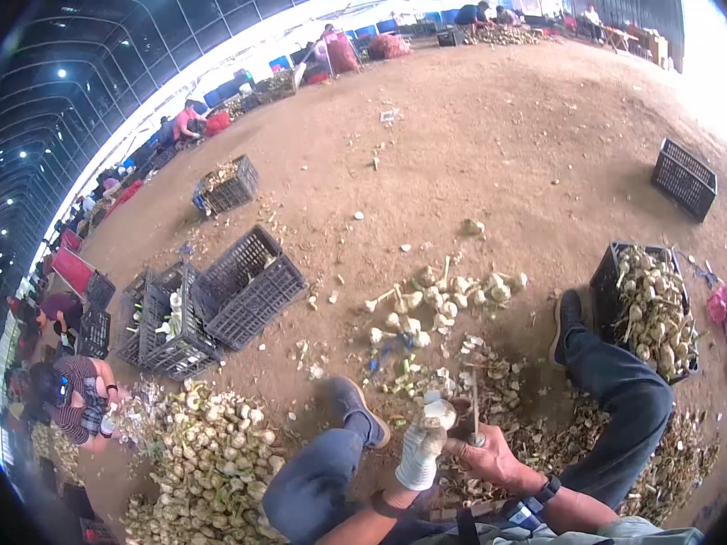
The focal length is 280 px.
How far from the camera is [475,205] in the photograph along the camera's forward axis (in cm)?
117.6

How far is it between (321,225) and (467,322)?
33.70 inches

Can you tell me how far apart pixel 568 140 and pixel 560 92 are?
889 mm

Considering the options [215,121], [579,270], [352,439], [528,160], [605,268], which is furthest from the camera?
[215,121]

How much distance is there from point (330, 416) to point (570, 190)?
1448 mm

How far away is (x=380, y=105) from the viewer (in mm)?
2077

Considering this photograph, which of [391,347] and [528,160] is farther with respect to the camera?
[528,160]

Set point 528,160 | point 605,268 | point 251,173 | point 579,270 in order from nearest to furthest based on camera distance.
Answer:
point 605,268 < point 579,270 < point 528,160 < point 251,173

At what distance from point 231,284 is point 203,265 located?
1.574 ft

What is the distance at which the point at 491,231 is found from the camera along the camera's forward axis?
1076mm

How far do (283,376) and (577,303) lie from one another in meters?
1.053

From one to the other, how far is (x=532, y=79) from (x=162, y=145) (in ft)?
23.182

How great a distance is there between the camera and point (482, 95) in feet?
5.940

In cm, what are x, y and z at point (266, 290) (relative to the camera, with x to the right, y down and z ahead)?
(-37.9, 7.0, 104.6)

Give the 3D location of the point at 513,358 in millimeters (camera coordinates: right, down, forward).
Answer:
(465, 275, 754)

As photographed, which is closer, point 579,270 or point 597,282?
point 597,282

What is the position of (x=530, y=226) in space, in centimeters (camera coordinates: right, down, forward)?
(70.9, -19.2, 102.1)

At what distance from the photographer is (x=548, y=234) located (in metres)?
0.969

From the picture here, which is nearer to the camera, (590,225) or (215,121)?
(590,225)

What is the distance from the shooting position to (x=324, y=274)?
3.934ft

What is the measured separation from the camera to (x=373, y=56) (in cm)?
353.3

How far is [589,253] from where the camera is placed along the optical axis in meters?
0.859

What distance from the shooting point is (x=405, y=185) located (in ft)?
4.573
